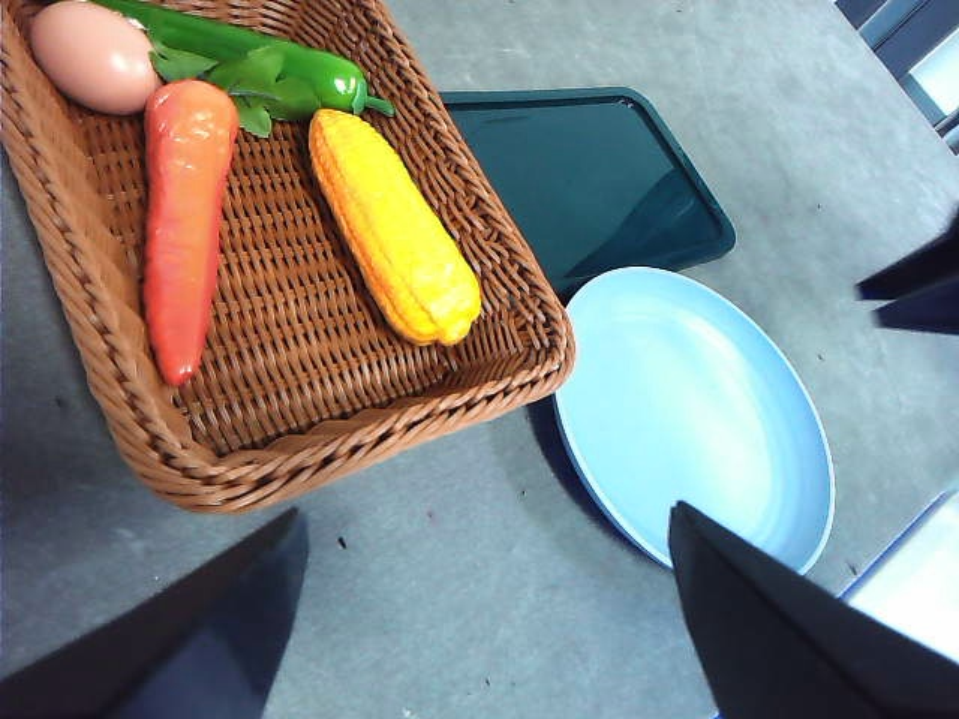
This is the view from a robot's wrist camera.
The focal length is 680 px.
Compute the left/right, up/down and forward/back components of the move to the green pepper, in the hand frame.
Move the gripper 80 mm left, 82 mm up and 273 mm forward.
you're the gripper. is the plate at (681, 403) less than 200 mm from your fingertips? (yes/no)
no
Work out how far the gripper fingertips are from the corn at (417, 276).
199 mm, roughly.
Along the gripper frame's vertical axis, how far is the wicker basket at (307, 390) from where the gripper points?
In gripper coordinates, the vertical correction needed to align with the wicker basket at (307, 390) is 48 mm down.
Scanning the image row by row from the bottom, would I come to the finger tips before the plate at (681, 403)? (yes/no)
Yes.
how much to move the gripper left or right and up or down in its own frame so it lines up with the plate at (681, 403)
The in-plane displacement from the gripper axis to the plate at (681, 403) amounts to 118 mm right and 104 mm down.
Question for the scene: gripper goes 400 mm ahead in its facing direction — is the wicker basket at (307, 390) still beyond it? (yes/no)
no
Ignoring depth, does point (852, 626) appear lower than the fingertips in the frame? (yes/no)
Yes.
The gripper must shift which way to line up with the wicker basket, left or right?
Confirmed: left.
